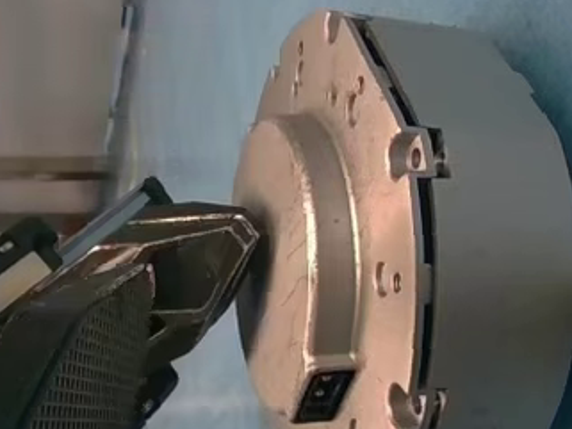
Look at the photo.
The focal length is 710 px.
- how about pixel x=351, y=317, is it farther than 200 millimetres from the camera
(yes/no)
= No.
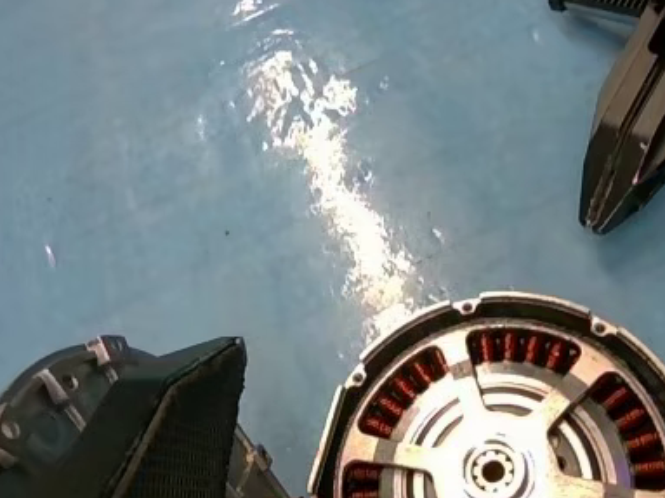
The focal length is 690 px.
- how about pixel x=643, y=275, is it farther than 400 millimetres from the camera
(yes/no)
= No.
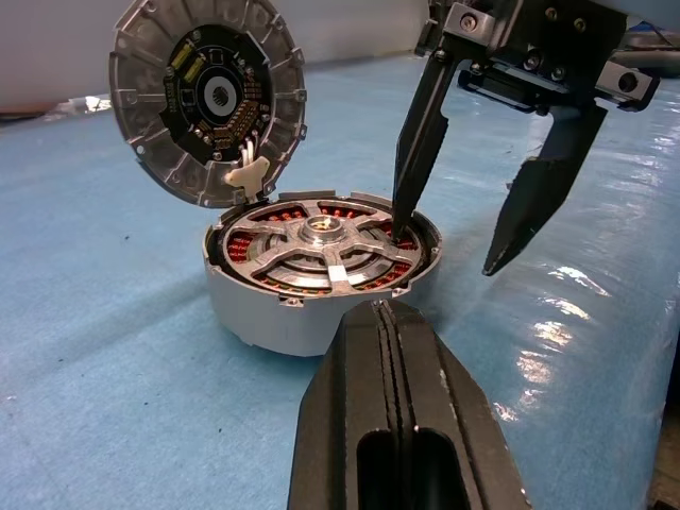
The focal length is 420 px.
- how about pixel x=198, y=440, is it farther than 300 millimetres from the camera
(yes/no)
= No.
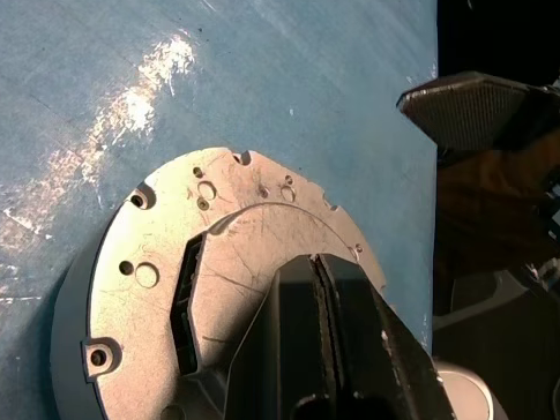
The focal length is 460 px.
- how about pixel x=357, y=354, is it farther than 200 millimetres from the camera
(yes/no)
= No.
